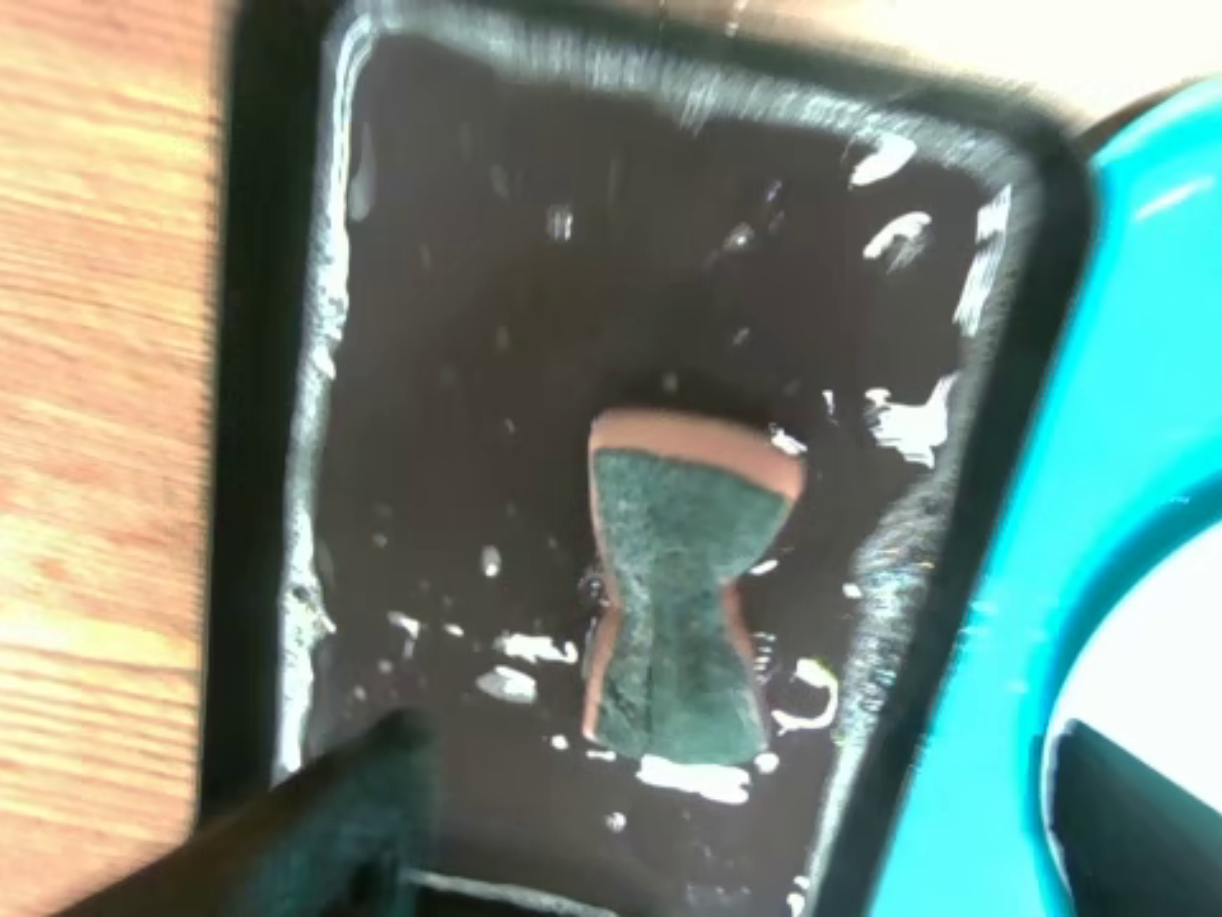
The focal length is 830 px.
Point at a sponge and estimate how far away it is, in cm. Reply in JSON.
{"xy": [696, 485], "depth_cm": 20.3}
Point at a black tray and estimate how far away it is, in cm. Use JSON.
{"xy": [232, 773], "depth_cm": 23.6}
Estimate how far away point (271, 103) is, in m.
0.199
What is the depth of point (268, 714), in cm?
24.4
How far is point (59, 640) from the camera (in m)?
0.256
